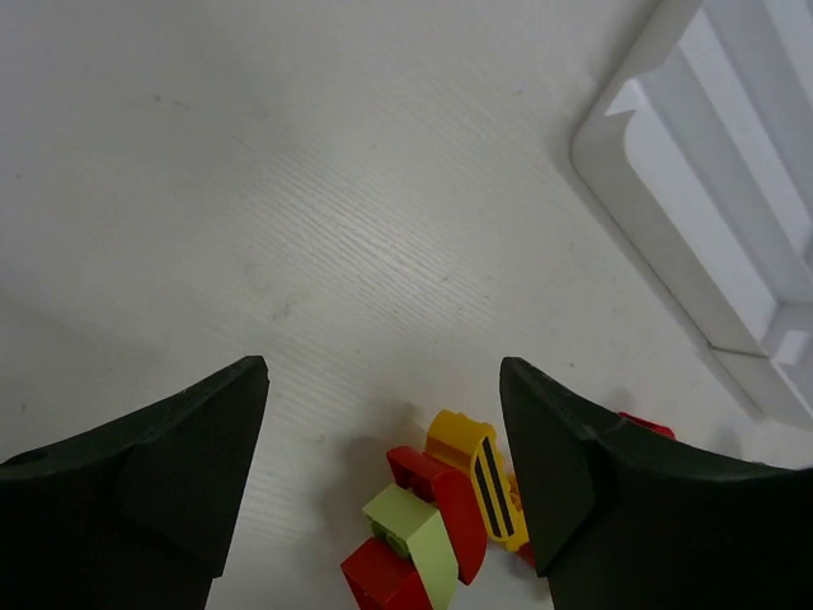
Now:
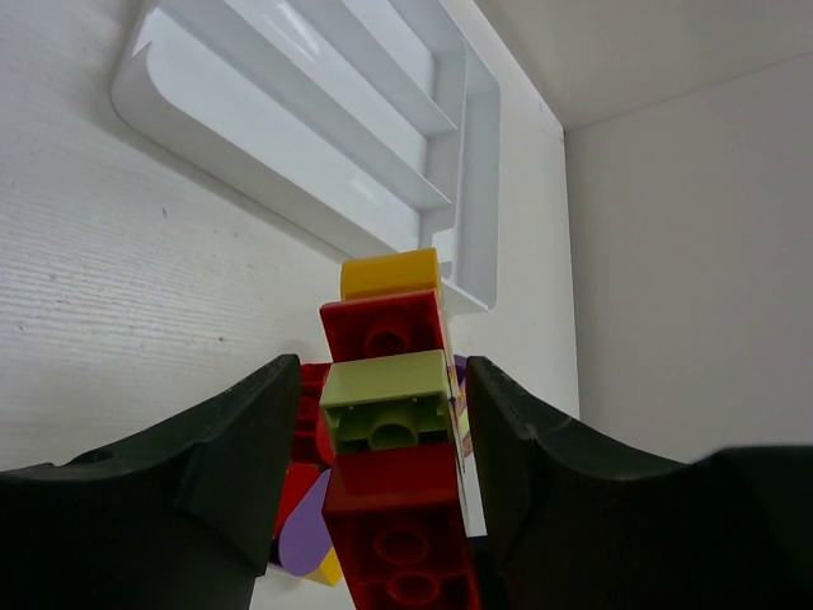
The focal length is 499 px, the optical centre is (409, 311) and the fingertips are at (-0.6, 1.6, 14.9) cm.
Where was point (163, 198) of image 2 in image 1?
[574, 234]
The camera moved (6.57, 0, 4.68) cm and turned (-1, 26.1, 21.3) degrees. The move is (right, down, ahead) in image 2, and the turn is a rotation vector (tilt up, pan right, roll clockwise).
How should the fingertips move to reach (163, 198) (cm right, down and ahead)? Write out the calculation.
Match in image 1: (574, 234)
Lens distortion: small
Corrected for the turn = (574, 234) rotated by (1, -26.1, -21.3) degrees = (306, 216)
Parallax in x = 306 - 163 = 143 px
Pixels from centre = 306 - 409 = -103 px
Depth = (focal length * move right - pixels from centre * move ahead) / parallax = (499 * 6.57 - (-103) * 4.68) / 143 = (3278.43 - (-482.04)) / 143 = 3760.47 / 143 = 26.3 cm
Right of the camera = (x - centre x) * depth / focal length = (163 - 409) * 26.3 / 499 = -13.0 cm
Down from the camera = (y - centre y) * depth / focal length = (198 - 311) * 26.3 / 499 = -6.0 cm
From the fingertips = (right, down, depth) - fingertips = (-13.0, -6.0, 26.3) - (-0.6, 1.6, 14.9) = (-12.4, -7.6, 11.4) cm
Between the fingers? no
